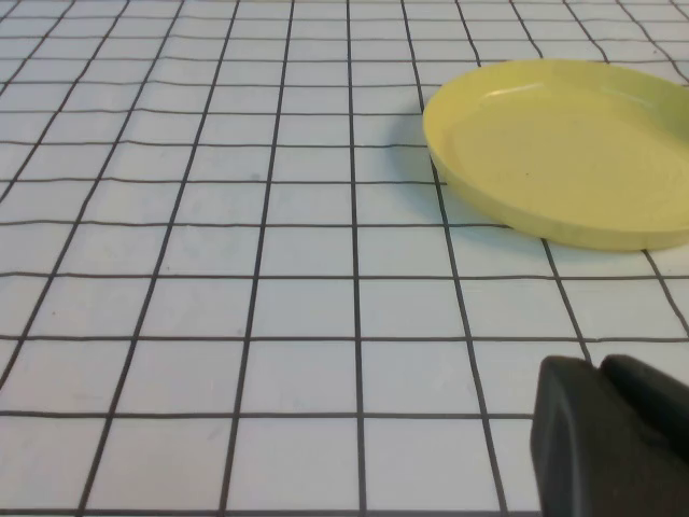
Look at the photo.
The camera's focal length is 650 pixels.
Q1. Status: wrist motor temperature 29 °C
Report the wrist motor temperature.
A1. The wrist motor temperature is 29 °C.

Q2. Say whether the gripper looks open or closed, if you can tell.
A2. Can't tell; only partly in view

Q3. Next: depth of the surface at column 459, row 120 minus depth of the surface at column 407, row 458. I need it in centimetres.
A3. ~16.6 cm

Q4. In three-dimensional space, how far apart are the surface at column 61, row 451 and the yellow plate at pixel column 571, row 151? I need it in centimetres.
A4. ~30.2 cm

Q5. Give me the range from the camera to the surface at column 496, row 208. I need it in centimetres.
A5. ~31.9 cm

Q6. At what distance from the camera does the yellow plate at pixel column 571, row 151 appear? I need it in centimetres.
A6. ~37.5 cm

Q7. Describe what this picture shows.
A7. A shallow, round yellow dish sits on a white surface with a grid of black lines, with a dark part of what looks like the gripper at the lower right.

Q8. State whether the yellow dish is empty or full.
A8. It looks empty

